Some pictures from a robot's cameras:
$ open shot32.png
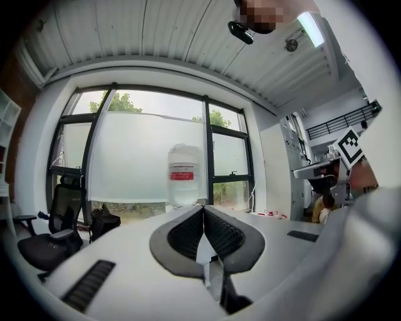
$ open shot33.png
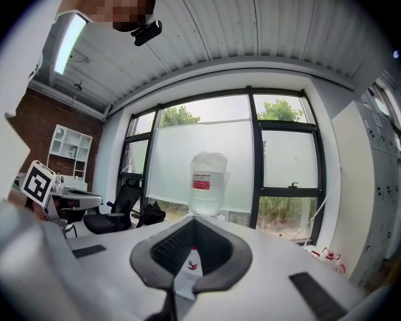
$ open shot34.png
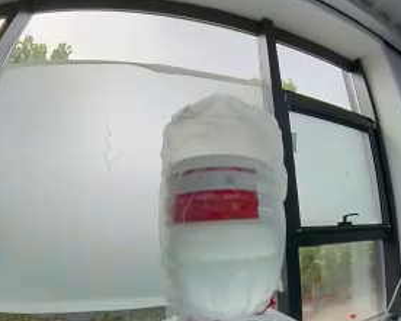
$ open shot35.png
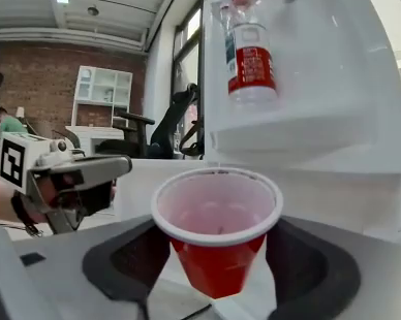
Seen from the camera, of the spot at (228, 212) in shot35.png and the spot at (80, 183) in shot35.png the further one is the spot at (80, 183) in shot35.png.
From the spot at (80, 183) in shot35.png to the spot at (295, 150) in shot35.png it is 9.6 inches.
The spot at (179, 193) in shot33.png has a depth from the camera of 53.9 inches.
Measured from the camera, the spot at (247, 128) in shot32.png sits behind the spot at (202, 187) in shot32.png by 18.5 inches.
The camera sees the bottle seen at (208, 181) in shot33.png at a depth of 24.8 inches.
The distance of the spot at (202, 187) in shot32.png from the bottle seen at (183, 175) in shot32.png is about 29.3 inches.
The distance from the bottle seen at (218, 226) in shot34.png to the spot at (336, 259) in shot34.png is 43.7 inches.
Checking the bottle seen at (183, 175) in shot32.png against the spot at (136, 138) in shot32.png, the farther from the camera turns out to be the spot at (136, 138) in shot32.png.
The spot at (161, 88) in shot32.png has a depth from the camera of 50.6 inches.
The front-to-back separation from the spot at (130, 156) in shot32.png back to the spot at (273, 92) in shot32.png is 22.0 inches.
